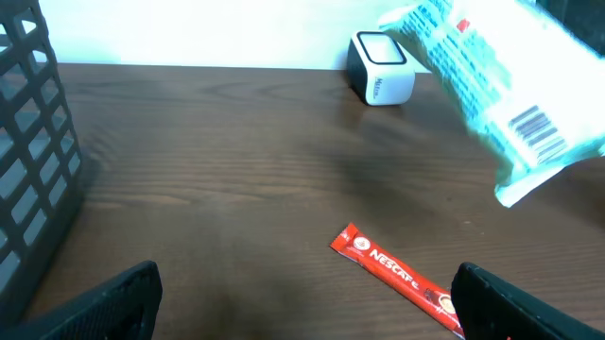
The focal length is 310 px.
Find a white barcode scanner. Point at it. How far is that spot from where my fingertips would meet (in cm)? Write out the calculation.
Where the fingertips would meet: at (301, 279), depth ≈ 9.5 cm
White barcode scanner: at (381, 72), depth ≈ 48.1 cm
Forward = object depth - fingertip depth = 48.1 - 9.5 = 38.6 cm
Right of the fingertips ≈ 12.1 cm
Down from the fingertips ≈ -18.9 cm
Distance = sqrt(forward^2 + right^2 + down^2) = sqrt(38.6^2 + 12.1^2 + (-18.9)^2) = 44.6 cm
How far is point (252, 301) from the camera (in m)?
0.241
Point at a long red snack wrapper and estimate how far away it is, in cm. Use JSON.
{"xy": [429, 297], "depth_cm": 24.9}
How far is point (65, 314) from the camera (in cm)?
6.4
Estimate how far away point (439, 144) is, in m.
0.444
